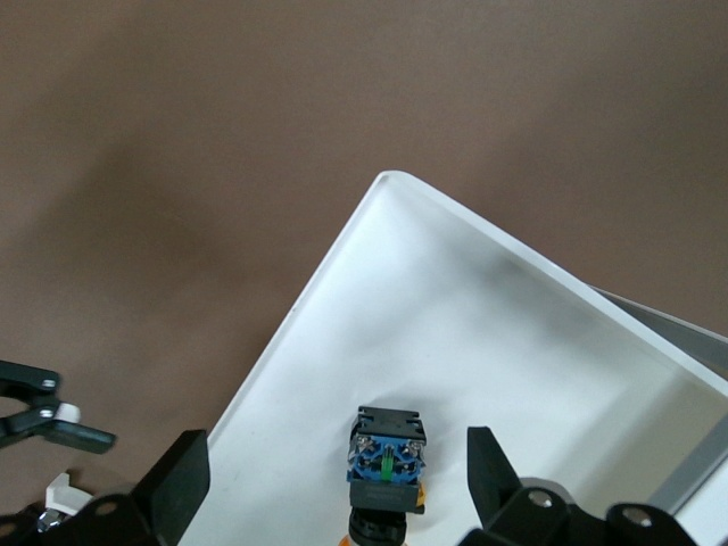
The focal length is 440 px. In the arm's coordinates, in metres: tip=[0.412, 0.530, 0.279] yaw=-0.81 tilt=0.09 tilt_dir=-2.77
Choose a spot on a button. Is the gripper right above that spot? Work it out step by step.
Button: pixel (388, 468)
Spot straight below the gripper: (348, 367)
Error right in the picture ~ 0.019 m
Error up in the picture ~ -0.038 m
Picture right, in the arm's axes = (cos(yaw), sin(yaw)) = (cos(-0.81), sin(-0.81)) = (0.689, -0.724)
Picture up, in the arm's axes = (-sin(yaw), cos(yaw)) = (0.724, 0.689)
Move = error right * picture right + error up * picture up = 0.019 * (0.689, -0.724) + (-0.038) * (0.724, 0.689) = (-0.014, -0.040) m
Target = tip + move = (0.412, 0.530) + (-0.014, -0.040) = (0.398, 0.490) m
Distance to move = sqrt((-0.014)**2 + (-0.040)**2) = 0.042 m
Lined up (within 0.02 m)? 0.042 >= 0.02, so no
